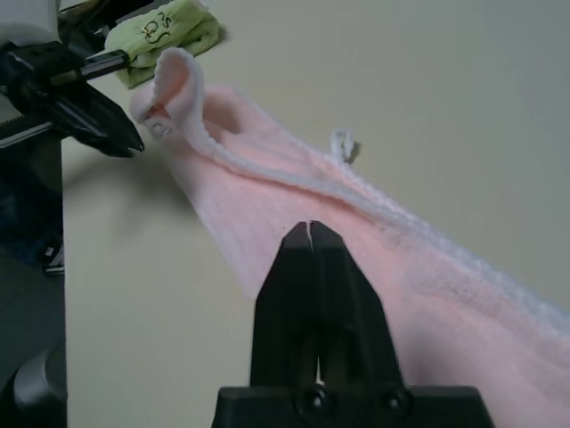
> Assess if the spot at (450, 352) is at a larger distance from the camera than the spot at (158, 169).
no
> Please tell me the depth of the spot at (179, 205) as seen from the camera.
roughly 32.4 cm
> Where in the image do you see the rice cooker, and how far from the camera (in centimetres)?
I can't see the rice cooker here.
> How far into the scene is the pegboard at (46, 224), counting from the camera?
I can't find the pegboard in this picture.
